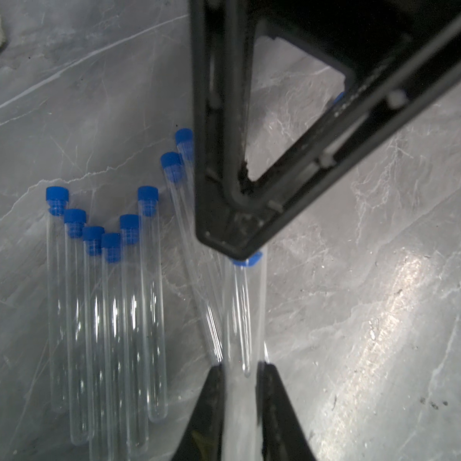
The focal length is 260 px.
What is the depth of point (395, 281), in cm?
18.7
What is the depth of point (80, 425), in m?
0.186
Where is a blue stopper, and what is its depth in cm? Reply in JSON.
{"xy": [110, 239], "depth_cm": 20.5}
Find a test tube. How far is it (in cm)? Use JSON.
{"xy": [153, 335], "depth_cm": 19.3}
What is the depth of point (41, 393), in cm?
19.2
